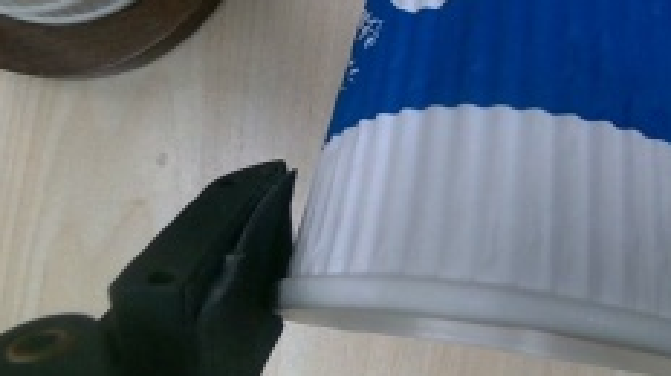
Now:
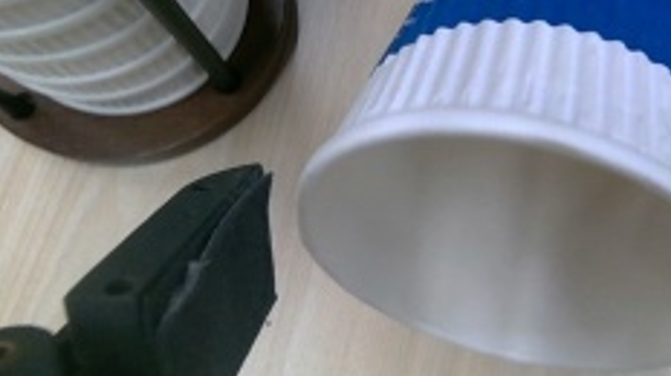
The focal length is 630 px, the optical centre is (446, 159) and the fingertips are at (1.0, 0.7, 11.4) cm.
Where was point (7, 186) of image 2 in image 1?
out of view
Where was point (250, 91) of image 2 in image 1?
out of view
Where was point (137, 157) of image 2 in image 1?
[103, 68]
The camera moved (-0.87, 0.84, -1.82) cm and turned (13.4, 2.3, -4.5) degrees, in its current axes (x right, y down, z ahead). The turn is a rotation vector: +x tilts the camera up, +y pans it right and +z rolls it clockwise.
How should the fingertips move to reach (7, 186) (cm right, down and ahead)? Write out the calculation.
Same point in image 1: out of view, so can't triangulate
Depth ≈ 20.0 cm
Right of the camera ≈ -14.1 cm
Down from the camera ≈ 0.9 cm
Offset = (right, down, depth) - fingertips = (-14.1, 0.9, 20.0) - (1.0, 0.7, 11.4) = (-15.1, 0.2, 8.6) cm
If I closed now, would that point be between the fingertips? no
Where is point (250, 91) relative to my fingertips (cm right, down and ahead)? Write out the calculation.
Same point in image 1: out of view, so can't triangulate
Depth ≈ 20.3 cm
Right of the camera = (x - centre x) * depth / focal length = (250 - 446) * 20.3 / 630 = -6.3 cm
Down from the camera = (y - centre y) * depth / focal length = (91 - 159) * 20.3 / 630 = -2.2 cm
Offset = (right, down, depth) - fingertips = (-6.3, -2.2, 20.3) - (1.0, 0.7, 11.4) = (-7.3, -2.9, 8.9) cm
If I closed now, would that point be between the fingertips? no
